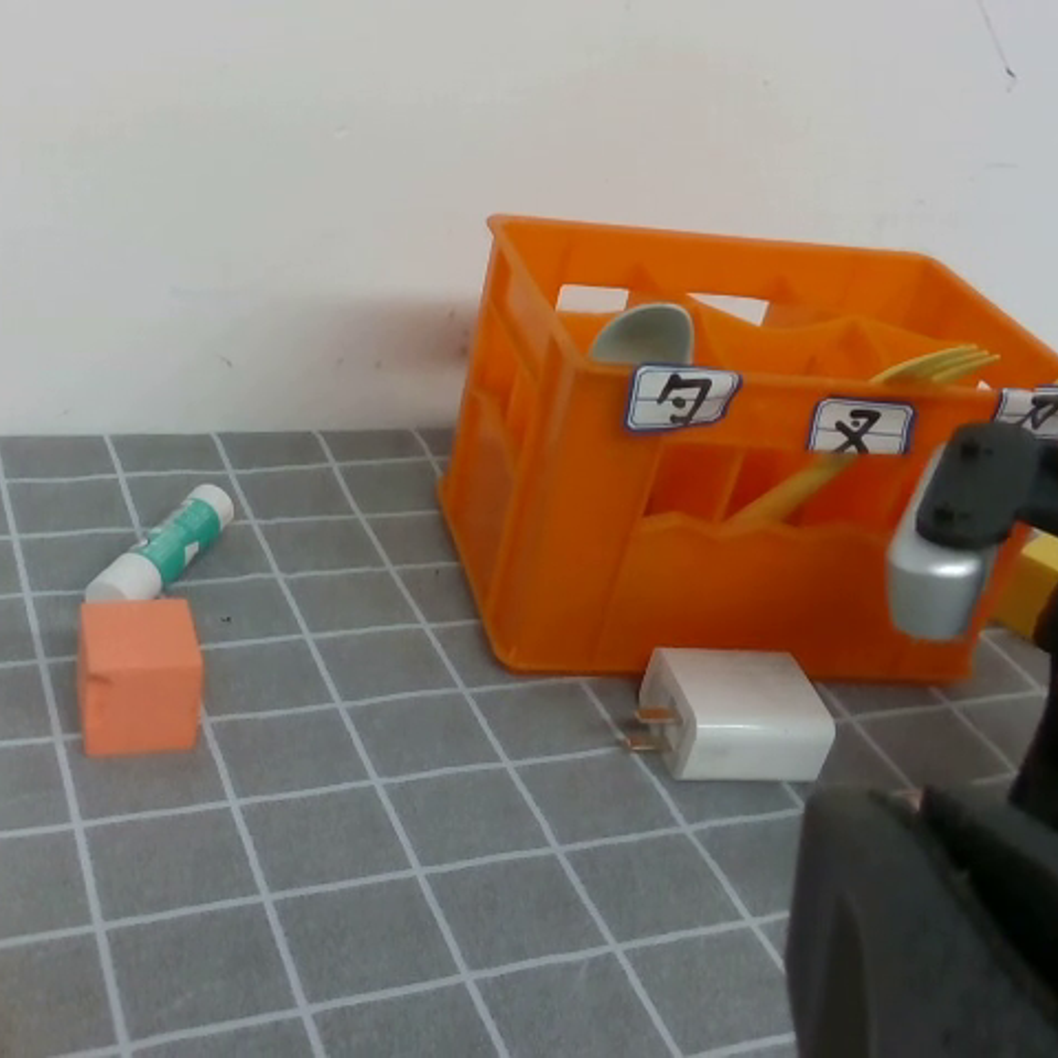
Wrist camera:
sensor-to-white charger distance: 46.3 centimeters
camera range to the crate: 48.4 centimeters
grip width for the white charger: 6.5 centimeters
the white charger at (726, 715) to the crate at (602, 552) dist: 7.2 centimeters
